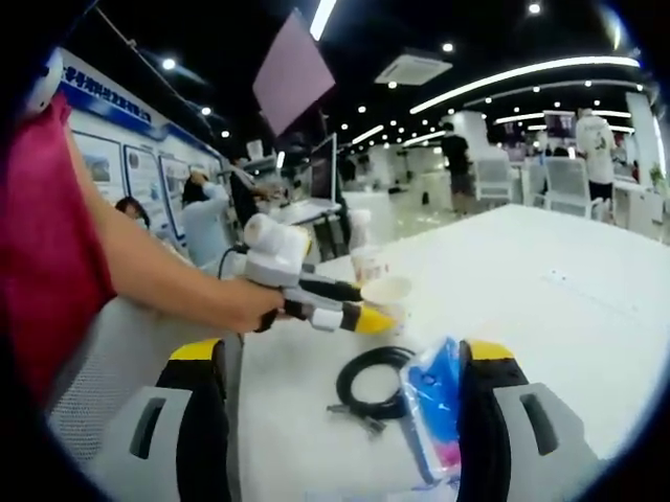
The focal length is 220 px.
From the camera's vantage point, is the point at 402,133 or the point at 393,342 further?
the point at 402,133

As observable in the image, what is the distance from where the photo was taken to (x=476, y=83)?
2.80m

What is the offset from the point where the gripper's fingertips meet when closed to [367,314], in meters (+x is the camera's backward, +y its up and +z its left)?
(-0.117, -0.022, -0.021)

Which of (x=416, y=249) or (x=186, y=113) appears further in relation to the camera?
(x=186, y=113)

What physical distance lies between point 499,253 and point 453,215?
144.75 inches

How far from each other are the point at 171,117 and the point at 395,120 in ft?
15.45

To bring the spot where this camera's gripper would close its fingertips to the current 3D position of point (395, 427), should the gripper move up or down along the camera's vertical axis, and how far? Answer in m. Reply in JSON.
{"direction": "down", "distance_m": 0.128}

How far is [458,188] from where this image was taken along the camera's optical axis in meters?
3.28

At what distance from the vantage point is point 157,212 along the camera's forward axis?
1740 mm

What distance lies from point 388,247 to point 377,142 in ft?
16.30

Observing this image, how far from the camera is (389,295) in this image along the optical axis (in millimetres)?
279

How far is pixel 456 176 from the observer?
125.95 inches

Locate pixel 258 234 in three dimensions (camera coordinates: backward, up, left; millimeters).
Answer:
(-214, 12, 82)

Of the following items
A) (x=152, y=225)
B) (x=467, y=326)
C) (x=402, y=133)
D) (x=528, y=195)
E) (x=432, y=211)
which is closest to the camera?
(x=467, y=326)

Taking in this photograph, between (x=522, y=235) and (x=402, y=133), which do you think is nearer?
(x=522, y=235)

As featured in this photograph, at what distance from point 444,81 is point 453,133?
1.48m

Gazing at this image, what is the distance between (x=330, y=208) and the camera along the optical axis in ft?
2.36

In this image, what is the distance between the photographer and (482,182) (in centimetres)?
227.4

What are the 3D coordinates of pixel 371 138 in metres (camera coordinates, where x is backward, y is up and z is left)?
(-4.877, 2.608, -0.760)

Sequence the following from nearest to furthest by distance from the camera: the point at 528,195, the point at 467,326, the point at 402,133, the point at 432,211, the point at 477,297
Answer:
the point at 467,326
the point at 477,297
the point at 528,195
the point at 432,211
the point at 402,133

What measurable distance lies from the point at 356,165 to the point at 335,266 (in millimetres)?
4915

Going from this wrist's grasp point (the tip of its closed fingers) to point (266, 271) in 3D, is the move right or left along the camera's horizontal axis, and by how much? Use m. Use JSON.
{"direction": "left", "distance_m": 0.089}

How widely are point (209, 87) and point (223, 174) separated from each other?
2.42m

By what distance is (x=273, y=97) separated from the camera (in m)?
0.79

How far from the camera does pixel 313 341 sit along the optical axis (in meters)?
0.33

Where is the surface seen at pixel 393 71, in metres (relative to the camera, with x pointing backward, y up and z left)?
(-2.390, 2.514, -0.768)

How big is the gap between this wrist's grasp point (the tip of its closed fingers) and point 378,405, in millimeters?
130
